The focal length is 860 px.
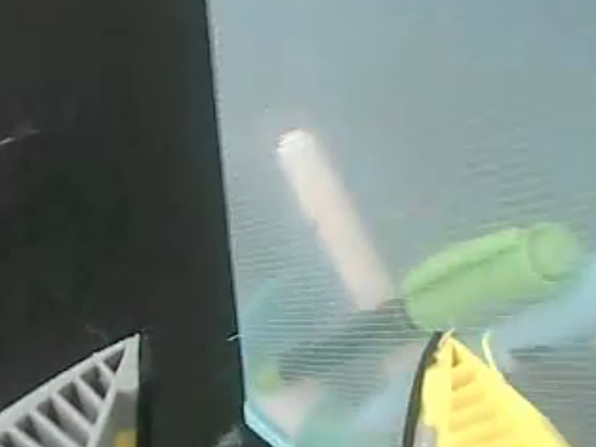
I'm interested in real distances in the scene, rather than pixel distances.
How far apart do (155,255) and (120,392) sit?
9.41 inches

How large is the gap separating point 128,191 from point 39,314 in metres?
0.07

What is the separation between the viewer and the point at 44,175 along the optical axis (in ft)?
1.31

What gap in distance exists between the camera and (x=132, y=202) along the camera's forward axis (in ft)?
1.24

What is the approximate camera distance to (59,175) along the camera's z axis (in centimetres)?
39.7

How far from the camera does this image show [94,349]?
0.34 m

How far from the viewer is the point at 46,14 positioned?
47.7 centimetres

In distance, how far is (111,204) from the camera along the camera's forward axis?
380mm

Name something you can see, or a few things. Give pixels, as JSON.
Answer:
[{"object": "white pen", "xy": [326, 215]}]

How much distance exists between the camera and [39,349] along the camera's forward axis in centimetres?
34.1

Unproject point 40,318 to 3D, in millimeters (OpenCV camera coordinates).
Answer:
(-105, 39, 349)

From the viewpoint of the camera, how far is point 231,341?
32.6 centimetres

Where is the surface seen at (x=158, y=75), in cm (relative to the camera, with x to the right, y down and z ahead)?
(-6.9, -7.4, 42.8)

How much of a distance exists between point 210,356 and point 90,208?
0.329 ft

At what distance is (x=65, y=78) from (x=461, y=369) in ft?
1.16
